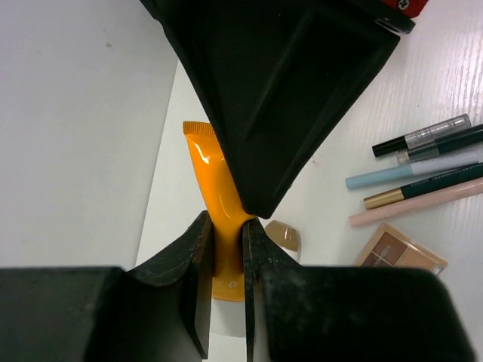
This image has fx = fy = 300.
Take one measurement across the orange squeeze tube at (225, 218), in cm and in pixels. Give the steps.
True span ≈ 8.2 cm
Edges: (209, 124), (240, 301)
Span in the image = √((240 − 209)² + (301 − 124)²) = 180 px
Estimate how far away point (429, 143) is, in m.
0.295
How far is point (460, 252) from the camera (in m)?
0.276
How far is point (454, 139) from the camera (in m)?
0.282
